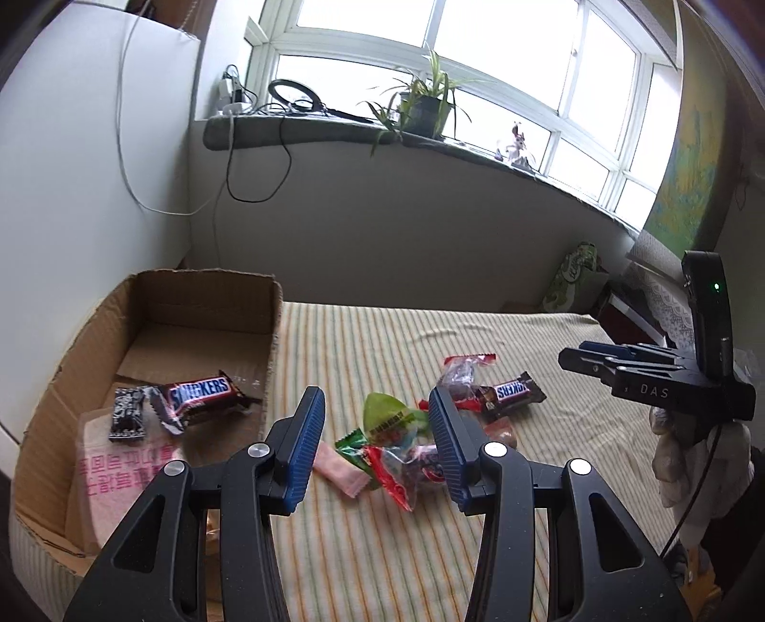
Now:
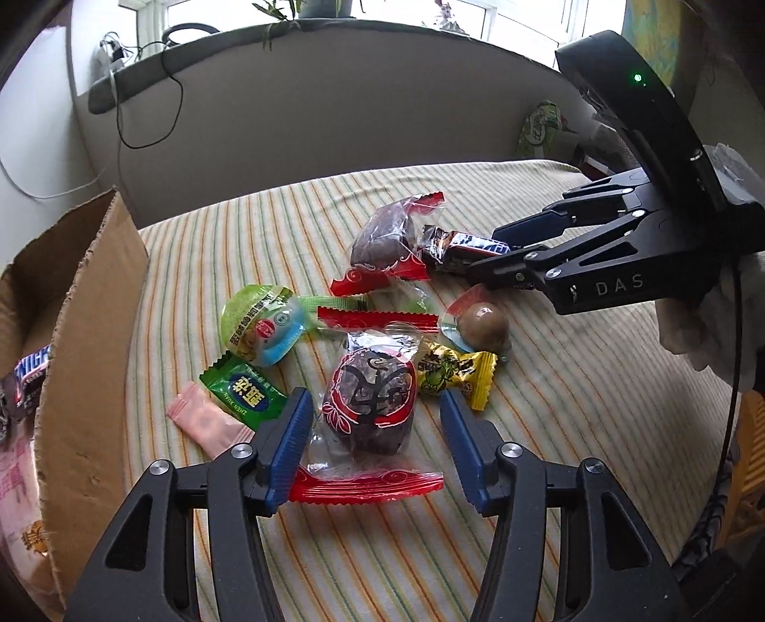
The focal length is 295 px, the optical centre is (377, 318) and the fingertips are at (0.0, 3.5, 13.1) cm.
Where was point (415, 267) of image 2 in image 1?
[475, 406]
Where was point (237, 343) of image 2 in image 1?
[374, 434]
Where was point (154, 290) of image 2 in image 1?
[285, 364]
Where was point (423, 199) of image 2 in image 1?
[484, 359]
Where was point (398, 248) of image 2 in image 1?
[468, 391]
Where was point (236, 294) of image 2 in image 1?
[367, 397]
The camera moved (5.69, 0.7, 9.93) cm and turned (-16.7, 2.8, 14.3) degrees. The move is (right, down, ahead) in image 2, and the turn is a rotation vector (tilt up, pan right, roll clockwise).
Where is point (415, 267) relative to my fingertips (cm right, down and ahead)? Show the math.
Match in image 1: (475, 406)
Lens distortion: too large to triangulate
Depth: about 13.3 cm
Right of the camera = (x - centre x) * depth / focal length = (415 - 377) * 13.3 / 295 = 1.7 cm
Down from the camera = (y - centre y) * depth / focal length = (267 - 318) * 13.3 / 295 = -2.3 cm
From the fingertips = (right, down, depth) - fingertips = (1.7, -2.3, 13.3) - (0.0, 3.5, 13.1) = (1.7, -5.8, 0.2) cm
Between the fingers? no
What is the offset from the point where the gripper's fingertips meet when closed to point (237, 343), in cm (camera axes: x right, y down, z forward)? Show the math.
Match in image 1: (374, 434)
Lens distortion: too large to triangulate
Depth: about 12.3 cm
Right of the camera: about -6.4 cm
Down from the camera: about 1.1 cm
From the fingertips = (right, down, depth) - fingertips = (-6.4, 1.1, 12.3) - (0.0, 3.5, 13.1) = (-6.4, -2.4, -0.8) cm
Between the fingers? no
